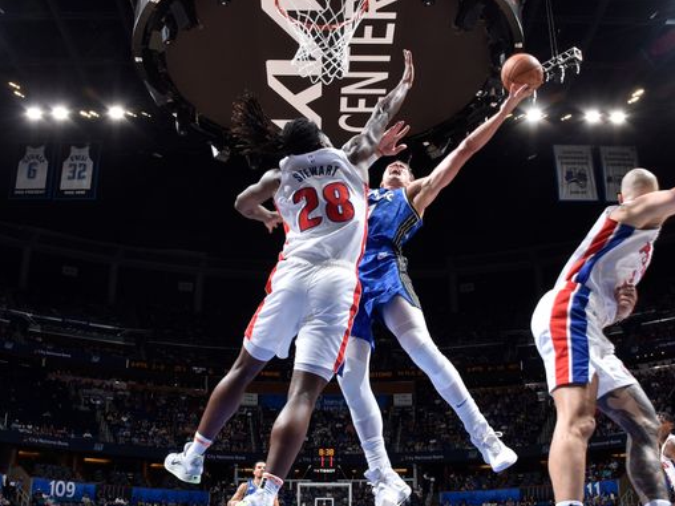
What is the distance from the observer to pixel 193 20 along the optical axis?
9.80 meters

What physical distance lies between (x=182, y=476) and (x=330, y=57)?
291 inches

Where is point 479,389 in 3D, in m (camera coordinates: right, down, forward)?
(6.62, 6.40, 36.75)

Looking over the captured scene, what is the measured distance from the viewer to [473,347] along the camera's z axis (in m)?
35.2

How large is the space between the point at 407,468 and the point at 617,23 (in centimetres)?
2222

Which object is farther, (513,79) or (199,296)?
(199,296)

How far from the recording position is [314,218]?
427cm

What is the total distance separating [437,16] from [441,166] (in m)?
5.73

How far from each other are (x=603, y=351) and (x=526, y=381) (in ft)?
109

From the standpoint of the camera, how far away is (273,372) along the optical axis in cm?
3723

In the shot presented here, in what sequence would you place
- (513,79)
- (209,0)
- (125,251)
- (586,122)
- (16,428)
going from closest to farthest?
1. (513,79)
2. (209,0)
3. (586,122)
4. (16,428)
5. (125,251)

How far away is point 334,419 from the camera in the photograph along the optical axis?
35.2 m

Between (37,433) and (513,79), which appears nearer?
(513,79)

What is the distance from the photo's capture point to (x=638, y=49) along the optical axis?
19.9m

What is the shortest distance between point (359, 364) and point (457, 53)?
6700 mm

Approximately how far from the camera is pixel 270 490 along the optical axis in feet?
12.2

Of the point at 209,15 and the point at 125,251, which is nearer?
the point at 209,15

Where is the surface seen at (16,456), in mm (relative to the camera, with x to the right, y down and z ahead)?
(-13435, 8516, 32874)

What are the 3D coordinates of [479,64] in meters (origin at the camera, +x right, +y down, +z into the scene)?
(1.94, -2.58, 10.84)

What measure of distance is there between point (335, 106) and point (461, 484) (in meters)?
25.2

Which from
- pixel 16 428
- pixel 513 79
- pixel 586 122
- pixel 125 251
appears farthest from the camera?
pixel 125 251

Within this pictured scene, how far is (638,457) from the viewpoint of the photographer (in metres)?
4.16

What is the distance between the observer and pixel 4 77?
2128 centimetres
